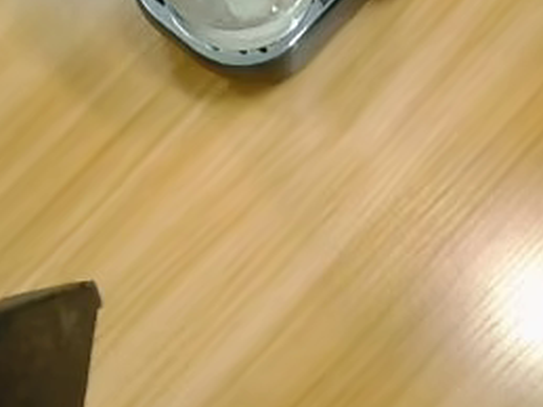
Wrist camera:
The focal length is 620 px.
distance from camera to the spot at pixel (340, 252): 27.4 cm
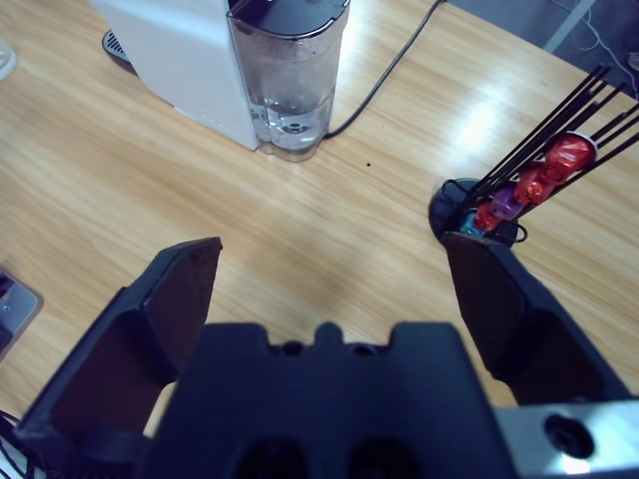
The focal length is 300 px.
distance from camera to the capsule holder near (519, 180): 25.4 cm
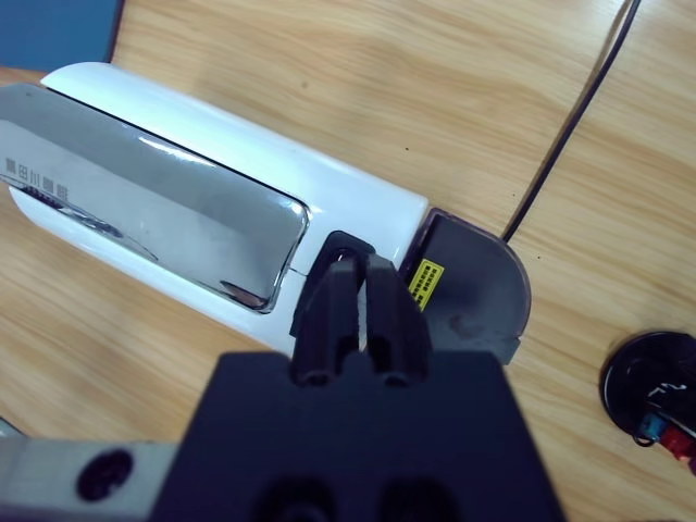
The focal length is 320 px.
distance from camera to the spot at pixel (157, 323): 38.9 cm
